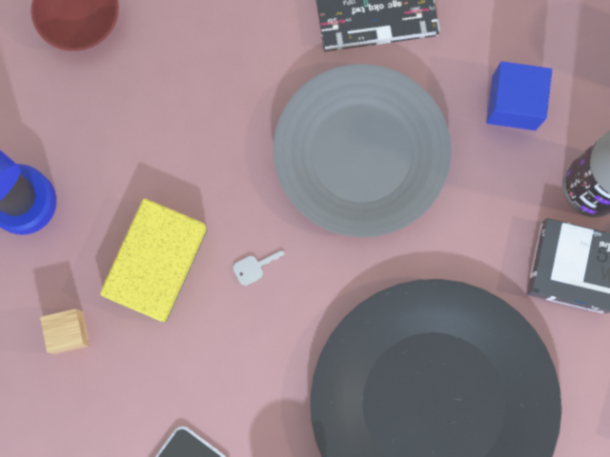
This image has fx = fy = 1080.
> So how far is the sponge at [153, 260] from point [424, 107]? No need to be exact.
~33 centimeters
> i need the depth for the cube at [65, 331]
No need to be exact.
~108 centimeters
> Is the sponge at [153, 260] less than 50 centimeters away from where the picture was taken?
nope
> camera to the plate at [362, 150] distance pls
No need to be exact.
~114 centimeters
